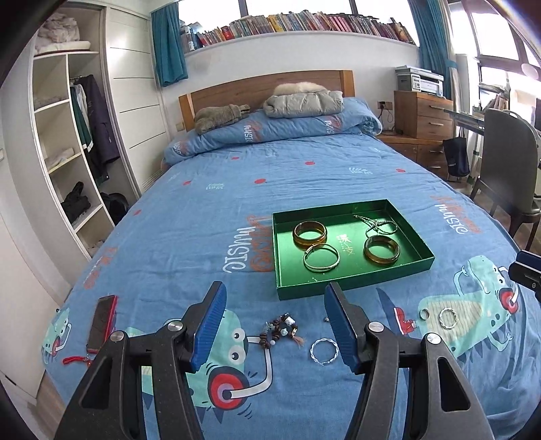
Find a green tray. Give the pixel, then the depth in inches.
351,284, 12.5 in
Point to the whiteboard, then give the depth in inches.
not visible
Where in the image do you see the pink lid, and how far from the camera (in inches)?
not in frame
If I'm looking through this camera, how far away is the surface at 249,209? In inches, please. Digits only.
23.2
